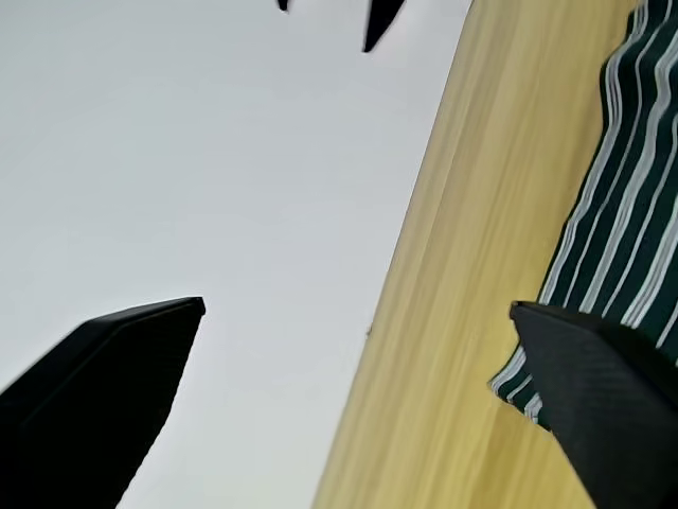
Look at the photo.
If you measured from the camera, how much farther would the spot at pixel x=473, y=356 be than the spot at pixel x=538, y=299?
~6.9 cm.
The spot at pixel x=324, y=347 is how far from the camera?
~74.2 cm.
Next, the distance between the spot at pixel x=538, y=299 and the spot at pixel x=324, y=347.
~54.5 cm.
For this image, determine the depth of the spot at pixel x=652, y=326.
~16.7 cm.
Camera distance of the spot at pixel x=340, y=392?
~74.6 cm.
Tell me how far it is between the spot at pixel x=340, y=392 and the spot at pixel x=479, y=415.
~50.0 cm.
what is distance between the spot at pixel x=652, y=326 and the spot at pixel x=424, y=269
~37.5 cm.
